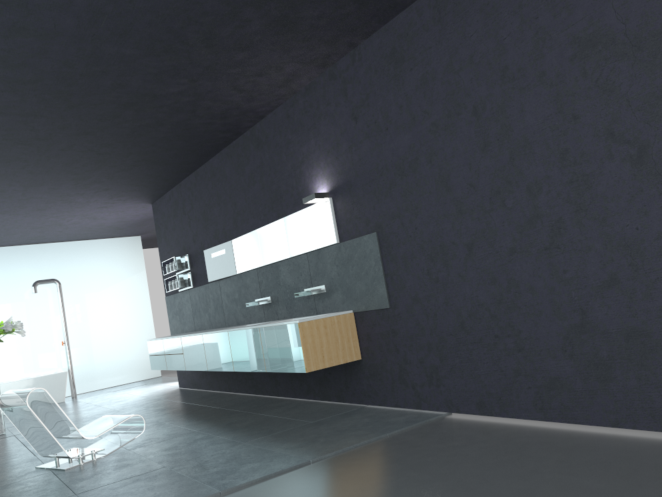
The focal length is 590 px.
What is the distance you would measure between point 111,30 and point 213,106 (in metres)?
2.23

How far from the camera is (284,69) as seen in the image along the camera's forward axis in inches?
255

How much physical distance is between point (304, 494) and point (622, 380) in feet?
7.66

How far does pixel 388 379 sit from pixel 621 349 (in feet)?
8.81

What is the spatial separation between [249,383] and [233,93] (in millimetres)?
4469

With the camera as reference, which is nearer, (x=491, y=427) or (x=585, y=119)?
(x=585, y=119)

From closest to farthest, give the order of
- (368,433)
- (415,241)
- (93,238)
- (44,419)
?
1. (368,433)
2. (415,241)
3. (44,419)
4. (93,238)

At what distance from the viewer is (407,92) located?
222 inches

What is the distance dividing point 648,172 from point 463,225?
5.44 feet

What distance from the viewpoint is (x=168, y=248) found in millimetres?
11616

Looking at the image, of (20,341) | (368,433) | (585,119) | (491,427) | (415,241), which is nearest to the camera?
(585,119)

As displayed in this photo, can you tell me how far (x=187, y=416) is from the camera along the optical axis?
8.05 meters

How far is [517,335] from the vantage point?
481 centimetres

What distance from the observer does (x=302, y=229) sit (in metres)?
7.35

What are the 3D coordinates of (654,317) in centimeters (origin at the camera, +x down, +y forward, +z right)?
(46, 388, 213)

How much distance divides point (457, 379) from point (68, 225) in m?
10.3

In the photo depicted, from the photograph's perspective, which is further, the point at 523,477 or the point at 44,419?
the point at 44,419

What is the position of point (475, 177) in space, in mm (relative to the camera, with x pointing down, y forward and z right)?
(-606, 5033, 1225)

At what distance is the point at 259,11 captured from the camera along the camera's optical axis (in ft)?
16.8

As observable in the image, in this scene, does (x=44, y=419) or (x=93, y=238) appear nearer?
(x=44, y=419)

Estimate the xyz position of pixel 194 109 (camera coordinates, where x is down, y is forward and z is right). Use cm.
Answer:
(-168, 721, -166)

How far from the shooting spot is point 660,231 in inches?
150

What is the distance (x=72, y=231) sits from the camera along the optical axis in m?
13.6
